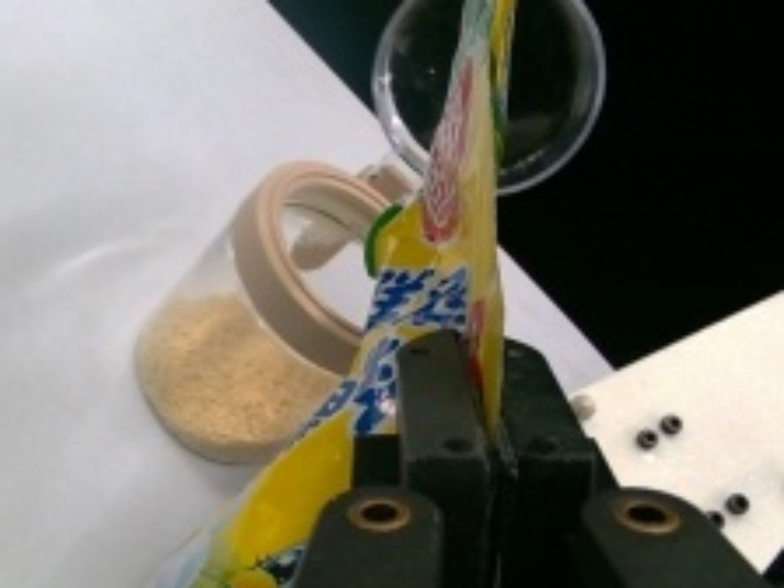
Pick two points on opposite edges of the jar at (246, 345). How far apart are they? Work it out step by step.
Physical span: about 12.1 cm
Edges: (173, 436), (375, 189)
Span in the image = sqrt((375 - 173)^2 + (436 - 189)^2) = 319 px
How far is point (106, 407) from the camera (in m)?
0.28
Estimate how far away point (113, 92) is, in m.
0.36
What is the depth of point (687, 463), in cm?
16.1
